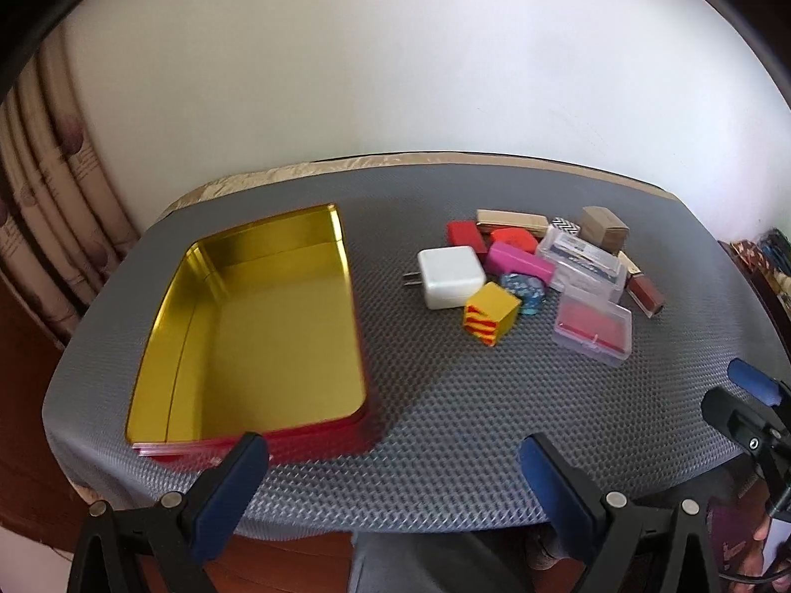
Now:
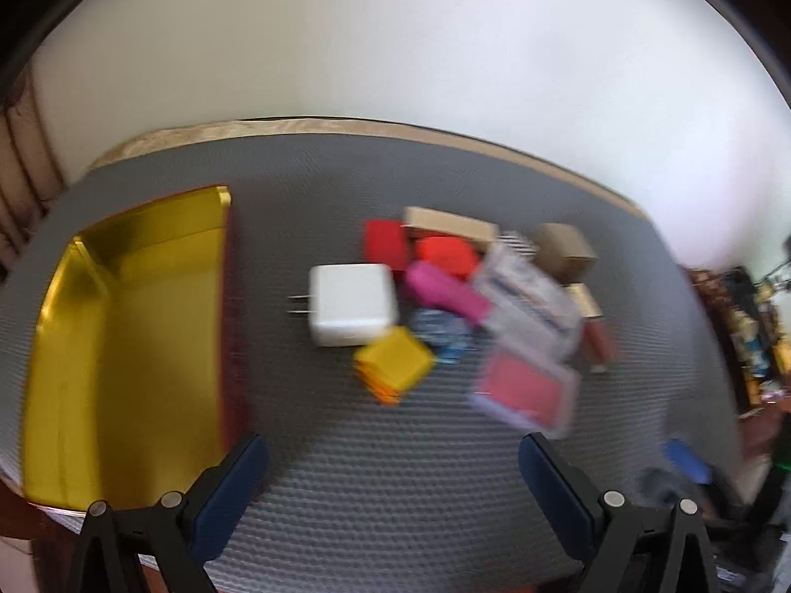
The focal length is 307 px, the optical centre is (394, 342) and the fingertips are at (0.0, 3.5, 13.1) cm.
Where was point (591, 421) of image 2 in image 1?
[653, 350]
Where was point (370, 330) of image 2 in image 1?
[470, 288]
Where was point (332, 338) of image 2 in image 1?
[439, 298]
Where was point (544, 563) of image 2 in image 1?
[642, 469]
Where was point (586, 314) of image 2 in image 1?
[628, 270]
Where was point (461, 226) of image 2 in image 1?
[521, 219]
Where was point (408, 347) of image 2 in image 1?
[503, 294]
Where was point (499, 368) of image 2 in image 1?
[570, 312]
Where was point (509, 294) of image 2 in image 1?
[567, 257]
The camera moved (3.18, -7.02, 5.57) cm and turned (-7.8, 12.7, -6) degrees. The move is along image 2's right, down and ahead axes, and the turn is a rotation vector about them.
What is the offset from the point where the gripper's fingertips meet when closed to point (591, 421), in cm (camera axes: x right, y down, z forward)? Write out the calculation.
Same point in image 1: (653, 350)
Lens distortion: significant, but it mostly cancels in the depth
Without the rotation = (653, 350) rotated by (7.8, -12.7, 6) degrees = (554, 330)
Disparity in y = 330 - 421 = -91 px
Pixels from centre = 330 - 342 = -12 px
Depth = (focal length * move down - pixels from centre * move ahead) / disparity = (307 * (-7.02) - (-12) * 5.57) / (-91) = (-2155.14 - (-66.84)) / (-91) = -2088.3 / (-91) = 22.9 cm
Right of the camera ~ 17.8 cm
Down from the camera ~ 7.2 cm
Offset = (right, down, depth) - fingertips = (17.8, 7.2, 22.9) - (0.0, 3.5, 13.1) = (17.8, 3.7, 9.8) cm
Between the fingers? no
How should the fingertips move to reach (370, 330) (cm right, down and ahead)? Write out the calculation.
Same point in image 1: (470, 288)
Lens distortion: small
Without the rotation = (470, 288) rotated by (7.8, -12.7, 6) degrees = (409, 251)
Disparity in y = 251 - 330 = -79 px
Pixels from centre = 251 - 342 = -91 px
Depth = (focal length * move down - pixels from centre * move ahead) / disparity = (307 * (-7.02) - (-91) * 5.57) / (-79) = (-2155.14 - (-506.87)) / (-79) = -1648.27 / (-79) = 20.9 cm
Right of the camera = (x - centre x) * depth / focal length = (370 - 394) * 20.9 / 307 = -1.6 cm
Down from the camera = (y - centre y) * depth / focal length = (330 - 342) * 20.9 / 307 = -0.8 cm
Offset = (right, down, depth) - fingertips = (-1.6, -0.8, 20.9) - (0.0, 3.5, 13.1) = (-1.6, -4.3, 7.8) cm
Between the fingers? no
